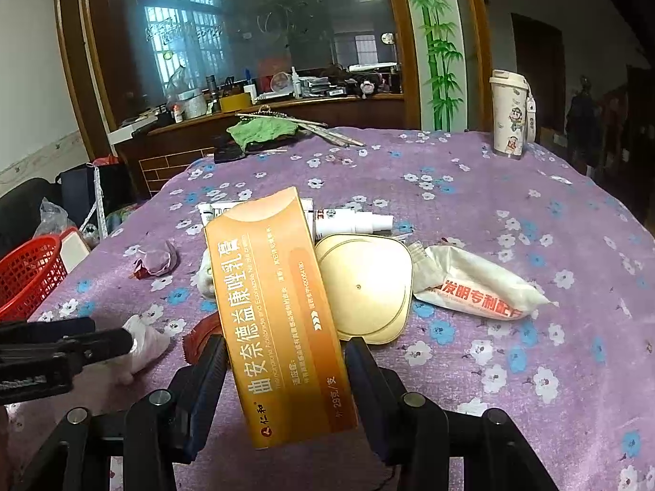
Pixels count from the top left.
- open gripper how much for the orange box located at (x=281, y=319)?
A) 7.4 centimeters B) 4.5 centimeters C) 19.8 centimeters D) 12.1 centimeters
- B)
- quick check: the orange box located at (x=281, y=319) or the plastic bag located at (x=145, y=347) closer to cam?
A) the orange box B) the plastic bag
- A)
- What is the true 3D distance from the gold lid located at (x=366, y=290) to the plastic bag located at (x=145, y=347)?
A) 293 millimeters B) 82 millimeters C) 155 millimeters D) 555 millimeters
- C)
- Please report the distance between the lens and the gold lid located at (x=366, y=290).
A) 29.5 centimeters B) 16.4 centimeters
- B)
